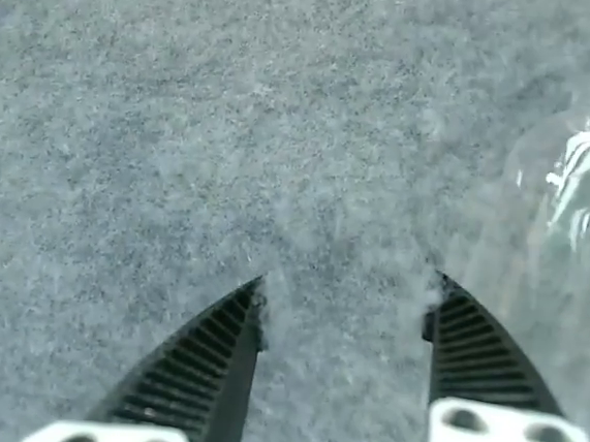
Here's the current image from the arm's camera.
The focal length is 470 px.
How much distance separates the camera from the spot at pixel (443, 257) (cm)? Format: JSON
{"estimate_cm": 15.4}

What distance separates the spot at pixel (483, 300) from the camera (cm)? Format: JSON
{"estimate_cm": 14.8}

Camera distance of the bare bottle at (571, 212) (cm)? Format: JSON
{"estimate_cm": 15.1}

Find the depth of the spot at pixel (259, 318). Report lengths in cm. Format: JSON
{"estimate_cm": 12.2}

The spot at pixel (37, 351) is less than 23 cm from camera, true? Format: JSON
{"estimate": true}

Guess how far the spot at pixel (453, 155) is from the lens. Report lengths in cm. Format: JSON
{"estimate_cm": 16.4}

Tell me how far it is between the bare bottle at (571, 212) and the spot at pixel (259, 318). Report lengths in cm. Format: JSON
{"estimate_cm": 10.6}

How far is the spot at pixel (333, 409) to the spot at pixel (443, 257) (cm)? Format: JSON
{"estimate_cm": 6.0}

